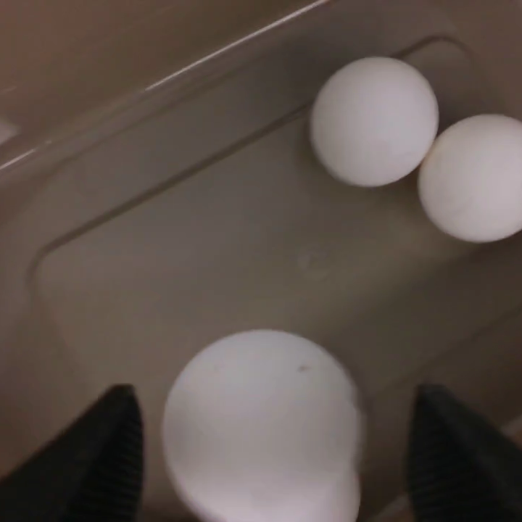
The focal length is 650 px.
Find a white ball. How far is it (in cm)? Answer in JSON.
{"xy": [374, 109], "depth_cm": 20.7}
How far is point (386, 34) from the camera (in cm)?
25.0
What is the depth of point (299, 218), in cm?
23.5
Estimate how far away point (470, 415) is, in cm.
9.9
